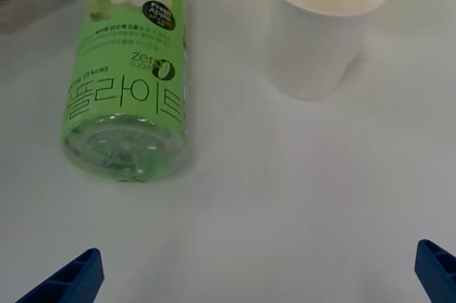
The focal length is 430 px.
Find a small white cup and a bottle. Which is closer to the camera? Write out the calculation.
Small white cup: pixel (318, 37), depth ~ 23.6 cm
Bottle: pixel (125, 102), depth ~ 19.9 cm
Comparison: 19.9 < 23.6
Closer: bottle
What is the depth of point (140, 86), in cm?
20.7
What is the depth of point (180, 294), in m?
0.21
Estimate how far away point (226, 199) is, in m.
0.25
